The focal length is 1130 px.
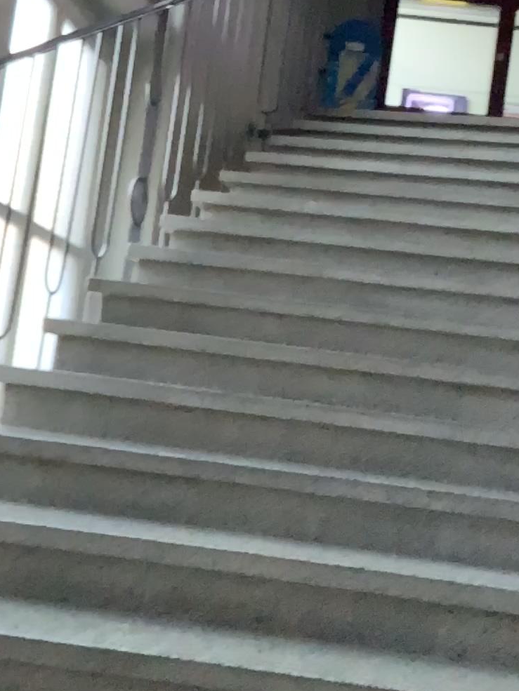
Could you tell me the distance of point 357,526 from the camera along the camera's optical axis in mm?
2573

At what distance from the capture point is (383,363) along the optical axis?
131 inches

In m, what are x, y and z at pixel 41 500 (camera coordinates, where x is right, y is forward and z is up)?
(-0.50, 2.67, -0.36)

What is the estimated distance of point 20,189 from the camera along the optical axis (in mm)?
3332

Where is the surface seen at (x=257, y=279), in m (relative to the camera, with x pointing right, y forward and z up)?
(-0.01, 3.89, 0.23)

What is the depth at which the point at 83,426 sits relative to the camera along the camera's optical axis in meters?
3.02

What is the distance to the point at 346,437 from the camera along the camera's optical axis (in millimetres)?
2938

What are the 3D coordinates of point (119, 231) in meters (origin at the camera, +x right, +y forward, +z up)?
(-0.49, 4.03, 0.40)

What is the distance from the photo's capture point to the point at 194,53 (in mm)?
4767

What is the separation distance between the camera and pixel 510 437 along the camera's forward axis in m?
2.95

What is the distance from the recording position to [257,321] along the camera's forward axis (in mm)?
3567

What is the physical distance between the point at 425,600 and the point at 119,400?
113 centimetres

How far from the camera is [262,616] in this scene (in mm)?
2318
